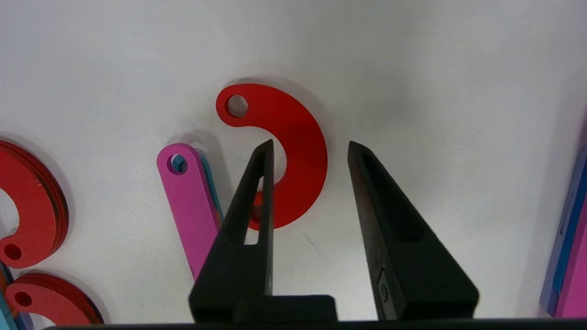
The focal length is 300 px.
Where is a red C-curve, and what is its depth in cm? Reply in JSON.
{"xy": [294, 156], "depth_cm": 13.1}
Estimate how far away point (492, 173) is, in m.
0.131
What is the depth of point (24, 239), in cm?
15.3
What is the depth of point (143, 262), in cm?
16.0
